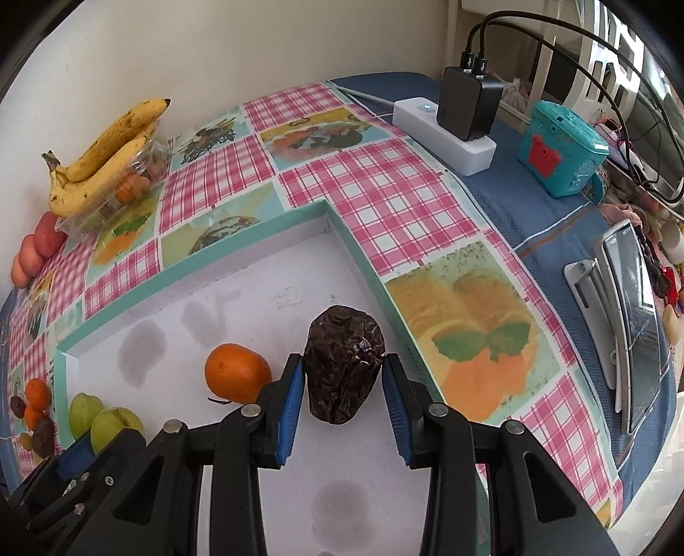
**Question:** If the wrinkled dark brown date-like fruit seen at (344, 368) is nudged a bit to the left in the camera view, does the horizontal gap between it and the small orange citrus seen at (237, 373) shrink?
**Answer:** yes

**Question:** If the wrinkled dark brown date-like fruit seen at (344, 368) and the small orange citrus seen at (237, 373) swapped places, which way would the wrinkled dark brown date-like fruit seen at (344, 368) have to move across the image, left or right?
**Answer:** left

